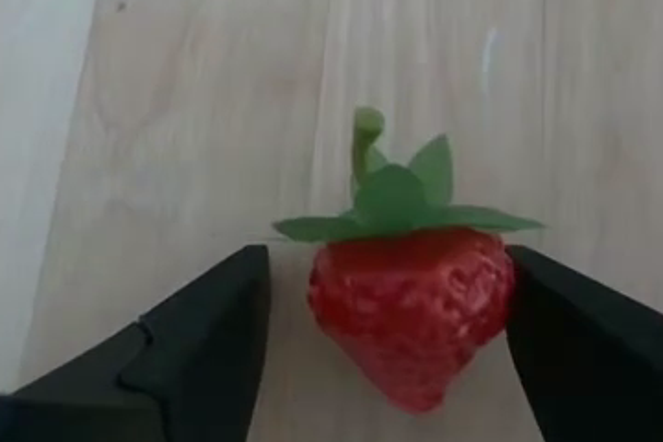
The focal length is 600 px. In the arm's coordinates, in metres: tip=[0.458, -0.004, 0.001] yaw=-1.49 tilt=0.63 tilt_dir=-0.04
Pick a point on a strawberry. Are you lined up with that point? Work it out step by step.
Strawberry: pixel (409, 302)
Where the gripper would land if lowered vertically: (387, 277)
Gap right in the image ≈ -0.001 m
Gap up in the image ≈ -0.006 m
Image right, in the arm's axes = (cos(yaw), sin(yaw)) = (cos(-1.49), sin(-1.49)) = (0.081, -0.997)
Image up, in the arm's axes = (-sin(yaw), cos(yaw)) = (0.997, 0.081)
Move = gap right * image right + gap up * image up = -0.001 * (0.081, -0.997) + (-0.006) * (0.997, 0.081) = (-0.006, 0.001) m
Target = tip + move = (0.458, -0.004) + (-0.006, 0.001) = (0.452, -0.003) m
Distance to move = sqrt((-0.006)^2 + 0.001^2) = 0.006 m
Lined up (within 0.02 m)? 0.006 < 0.02, so yes
